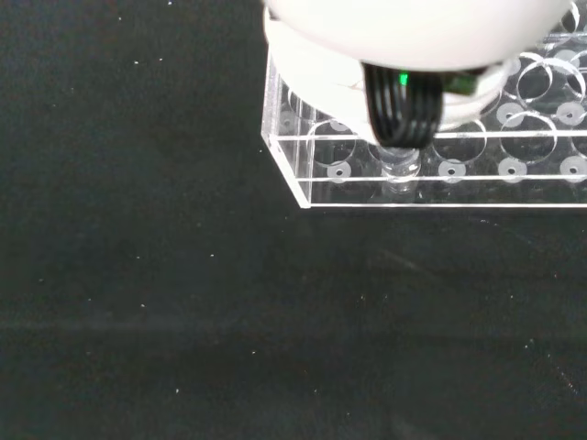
am i right that the point at (80,171) is further from camera than the point at (345,291)
(yes/no)
Yes.
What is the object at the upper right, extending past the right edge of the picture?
It is a clear plastic rack with round holes.
How far away does the point at (550,355) sit from the point where this was shot? A rough figure will do. Write numbers in words.
Two hundred twelve millimetres.
Say whether the point at (60,84) sits closer to the lens than the rack at pixel (441,188) does. (yes/no)
No.
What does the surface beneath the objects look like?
It is a dark, nearly black surface dotted with small pale specks.
Which object has the greater depth, the point at (315,423) or the point at (81,241)?
The point at (81,241).
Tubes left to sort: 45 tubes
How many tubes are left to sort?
There are 45 tubes left to sort.
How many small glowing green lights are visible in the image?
There is one small glowing green light visible.
